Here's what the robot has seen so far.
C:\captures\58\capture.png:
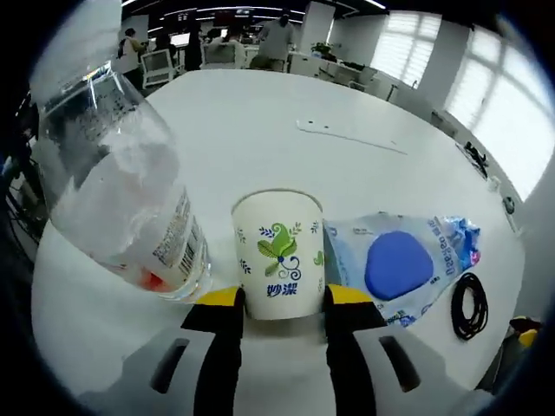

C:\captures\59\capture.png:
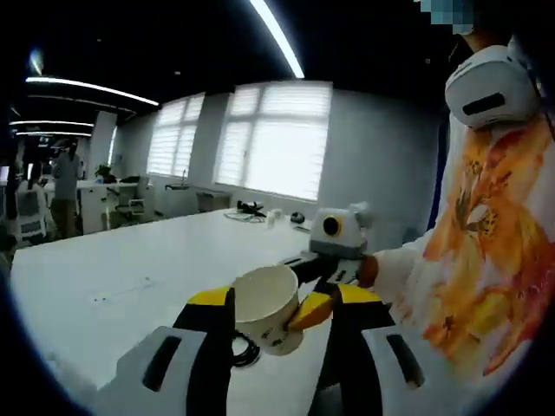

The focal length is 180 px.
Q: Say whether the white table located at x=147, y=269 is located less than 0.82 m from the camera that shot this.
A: yep
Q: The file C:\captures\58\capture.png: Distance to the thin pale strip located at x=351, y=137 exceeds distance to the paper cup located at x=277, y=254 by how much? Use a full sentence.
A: How much farther the thin pale strip located at x=351, y=137 is than the paper cup located at x=277, y=254 from the camera: 0.248 m.
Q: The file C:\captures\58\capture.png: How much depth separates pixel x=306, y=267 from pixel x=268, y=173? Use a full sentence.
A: The distance from the camera to pixel x=268, y=173 exceeds that to pixel x=306, y=267 by 0.132 m.
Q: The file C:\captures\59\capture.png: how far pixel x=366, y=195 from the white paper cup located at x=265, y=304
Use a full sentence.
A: The direct distance between pixel x=366, y=195 and the white paper cup located at x=265, y=304 works out to 2.273 m.
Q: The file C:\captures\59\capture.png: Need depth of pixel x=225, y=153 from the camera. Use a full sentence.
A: The distance from the camera to pixel x=225, y=153 is 2.804 m.
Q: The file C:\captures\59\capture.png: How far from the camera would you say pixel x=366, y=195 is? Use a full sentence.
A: Relative to the camera, pixel x=366, y=195 sits at a depth of 2.156 m.
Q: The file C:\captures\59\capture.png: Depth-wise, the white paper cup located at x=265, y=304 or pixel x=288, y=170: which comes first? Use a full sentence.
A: Of the white paper cup located at x=265, y=304 and pixel x=288, y=170, the one in front from the camera's view is the white paper cup located at x=265, y=304.
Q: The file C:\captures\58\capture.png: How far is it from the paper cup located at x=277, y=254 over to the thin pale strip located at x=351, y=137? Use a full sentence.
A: The direct distance between the paper cup located at x=277, y=254 and the thin pale strip located at x=351, y=137 works out to 0.332 m.
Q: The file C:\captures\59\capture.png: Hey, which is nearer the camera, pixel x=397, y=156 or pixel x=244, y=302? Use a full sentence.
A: Between pixel x=244, y=302 and pixel x=397, y=156, the nearer to the camera turns out to be pixel x=244, y=302.
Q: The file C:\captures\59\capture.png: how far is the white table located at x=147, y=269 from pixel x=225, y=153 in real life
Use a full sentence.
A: The 3D distance between pixel x=225, y=153 and the white table located at x=147, y=269 comes to 2.567 m.
